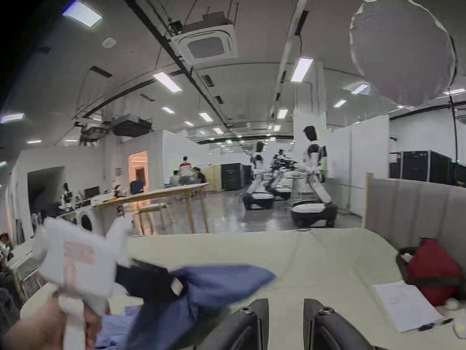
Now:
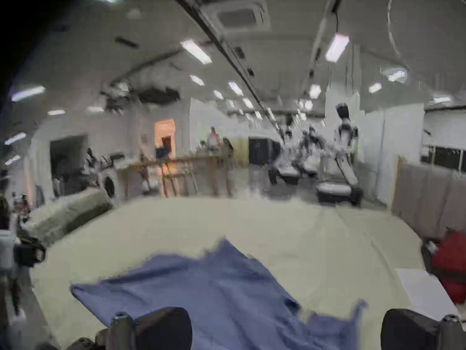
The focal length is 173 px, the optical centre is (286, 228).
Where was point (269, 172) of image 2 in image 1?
[243, 198]
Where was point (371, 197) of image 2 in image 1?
[345, 210]
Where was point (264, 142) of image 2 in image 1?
[236, 167]
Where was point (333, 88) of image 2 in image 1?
[299, 108]
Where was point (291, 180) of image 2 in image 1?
[265, 204]
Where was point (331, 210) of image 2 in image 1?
[307, 234]
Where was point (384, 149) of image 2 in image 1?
[353, 162]
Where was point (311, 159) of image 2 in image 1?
[283, 181]
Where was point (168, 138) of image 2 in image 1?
[142, 170]
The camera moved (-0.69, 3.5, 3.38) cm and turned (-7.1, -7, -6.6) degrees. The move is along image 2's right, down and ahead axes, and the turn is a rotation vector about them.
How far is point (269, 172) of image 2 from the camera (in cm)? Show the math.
Match in image 1: (243, 198)
Lens distortion: small
Corrected for the turn = (243, 198) rotated by (7.1, 7, 6.6) degrees = (269, 173)
Shift in y = 173 - 172 = 1 px, too small to triangulate
Estimated depth ≈ 373.7 cm
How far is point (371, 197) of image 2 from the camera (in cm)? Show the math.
Match in image 1: (345, 210)
Lens distortion: too large to triangulate
Estimated depth ≈ 320.7 cm
